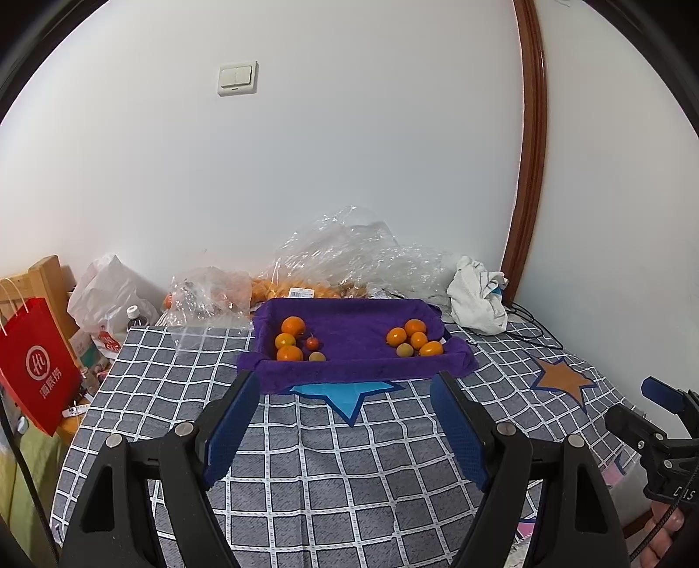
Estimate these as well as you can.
> Determine whether the checked cloth seen at (306, 472) or the spot at (510, 266) is closer to the camera. Tell me briefly.
It's the checked cloth seen at (306, 472).
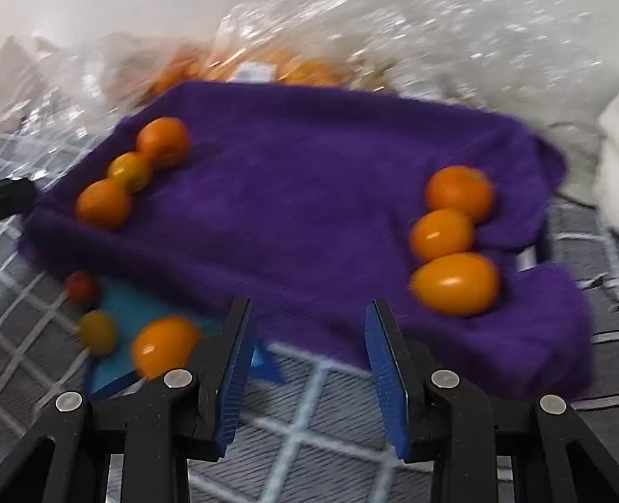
> Determine whether the checked bedcover seen at (319, 460) or the spot at (159, 91) is closer to the camera. Tell me briefly.
It's the checked bedcover seen at (319, 460).
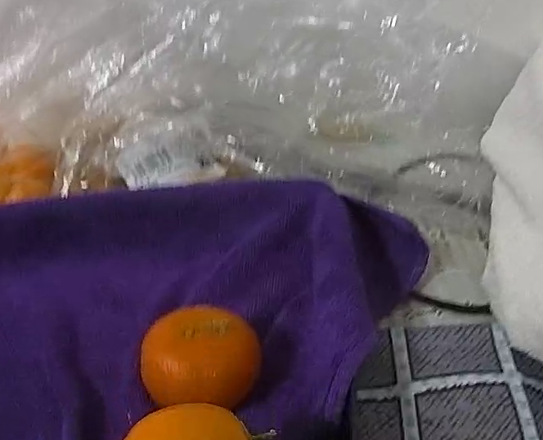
> Determine whether the spot at (531, 31) or the spot at (338, 397) is closer to the camera. Tell me briefly.
It's the spot at (338, 397).
